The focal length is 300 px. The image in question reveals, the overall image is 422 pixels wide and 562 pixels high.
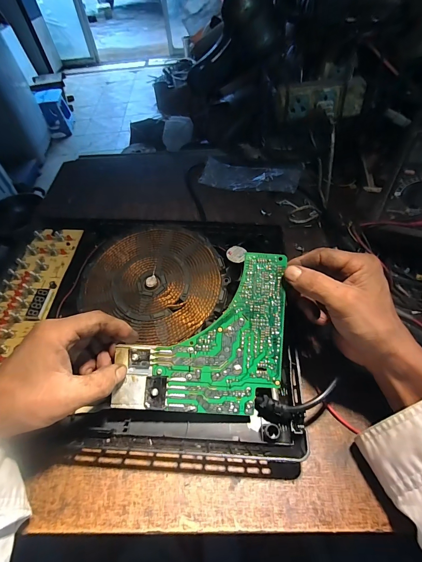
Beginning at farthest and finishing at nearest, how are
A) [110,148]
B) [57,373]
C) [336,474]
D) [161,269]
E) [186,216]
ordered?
[110,148] → [186,216] → [161,269] → [336,474] → [57,373]

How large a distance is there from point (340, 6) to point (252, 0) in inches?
5.03

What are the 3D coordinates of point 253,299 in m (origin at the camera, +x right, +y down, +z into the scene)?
(0.043, 0.018, 0.299)

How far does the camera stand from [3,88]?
6.053 ft

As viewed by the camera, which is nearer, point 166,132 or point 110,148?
point 166,132

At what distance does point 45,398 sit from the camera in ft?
0.774

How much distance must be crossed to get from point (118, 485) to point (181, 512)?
0.063 m

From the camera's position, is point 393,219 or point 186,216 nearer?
point 393,219

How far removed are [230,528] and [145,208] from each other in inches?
17.64

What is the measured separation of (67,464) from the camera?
288 millimetres

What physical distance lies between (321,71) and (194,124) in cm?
162.9

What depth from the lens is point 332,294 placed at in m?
0.258

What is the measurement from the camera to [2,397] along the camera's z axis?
0.756 ft

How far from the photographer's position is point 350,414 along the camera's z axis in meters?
0.311

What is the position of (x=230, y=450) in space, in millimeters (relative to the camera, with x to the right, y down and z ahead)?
(19, 159, 278)

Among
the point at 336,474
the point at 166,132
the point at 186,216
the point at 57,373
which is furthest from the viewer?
the point at 166,132

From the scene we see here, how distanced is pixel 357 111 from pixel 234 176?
0.739 feet

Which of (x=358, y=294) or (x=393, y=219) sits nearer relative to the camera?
(x=358, y=294)

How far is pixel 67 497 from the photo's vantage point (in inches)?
10.70

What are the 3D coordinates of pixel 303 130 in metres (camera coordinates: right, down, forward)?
(0.179, -0.290, 0.571)

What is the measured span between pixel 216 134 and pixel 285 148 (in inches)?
60.27

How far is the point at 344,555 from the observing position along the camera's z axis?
773 millimetres

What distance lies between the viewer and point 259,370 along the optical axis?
0.296 meters
